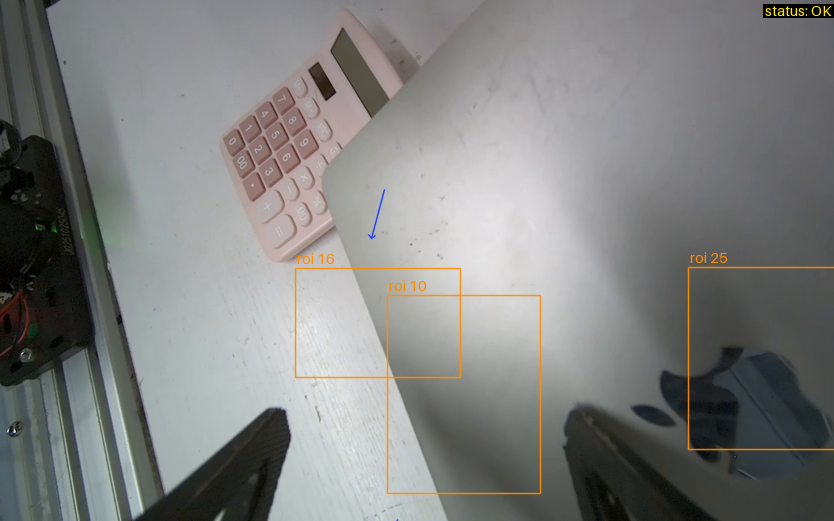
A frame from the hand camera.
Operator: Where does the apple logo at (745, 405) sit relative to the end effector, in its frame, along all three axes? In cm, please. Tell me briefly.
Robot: 9 cm right, 2 cm up and 1 cm back, gripper frame.
